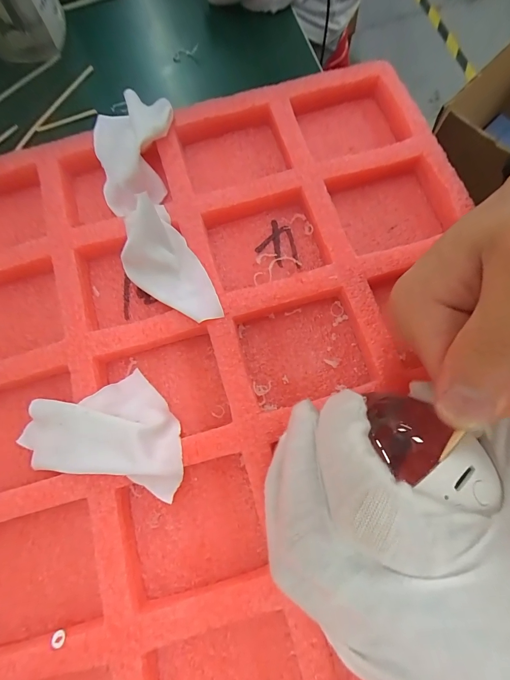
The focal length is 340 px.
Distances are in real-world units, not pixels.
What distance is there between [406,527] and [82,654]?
0.158m

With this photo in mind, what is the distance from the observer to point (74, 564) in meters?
0.171

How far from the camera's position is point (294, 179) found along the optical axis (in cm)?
20.9

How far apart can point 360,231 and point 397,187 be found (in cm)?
4.2

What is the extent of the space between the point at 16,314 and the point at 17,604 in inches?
6.14

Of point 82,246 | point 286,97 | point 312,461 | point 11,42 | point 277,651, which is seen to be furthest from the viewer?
point 11,42

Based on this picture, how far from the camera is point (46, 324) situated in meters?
0.206

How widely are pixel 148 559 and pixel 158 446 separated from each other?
5.9cm

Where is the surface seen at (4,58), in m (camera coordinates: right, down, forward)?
(-0.214, -0.241, 0.287)

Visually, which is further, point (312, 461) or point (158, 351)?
point (158, 351)

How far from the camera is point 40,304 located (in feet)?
0.688

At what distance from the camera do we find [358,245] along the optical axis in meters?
0.212

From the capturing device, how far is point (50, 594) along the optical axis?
6.60 inches

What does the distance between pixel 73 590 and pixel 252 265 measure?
0.652 feet

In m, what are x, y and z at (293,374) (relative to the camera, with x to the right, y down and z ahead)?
(0.022, 0.020, 0.192)

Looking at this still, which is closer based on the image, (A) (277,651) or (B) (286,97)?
(A) (277,651)

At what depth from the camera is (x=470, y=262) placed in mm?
120

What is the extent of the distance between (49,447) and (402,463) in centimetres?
17.0

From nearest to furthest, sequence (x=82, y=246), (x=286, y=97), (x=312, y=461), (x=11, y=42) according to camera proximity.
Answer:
(x=312, y=461) → (x=82, y=246) → (x=286, y=97) → (x=11, y=42)

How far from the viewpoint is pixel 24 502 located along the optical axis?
16.6 cm

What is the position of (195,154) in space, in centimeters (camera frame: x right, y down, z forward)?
(-4.1, -12.8, 23.1)

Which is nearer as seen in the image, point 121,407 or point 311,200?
point 121,407

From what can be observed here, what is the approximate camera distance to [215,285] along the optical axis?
19.2 cm
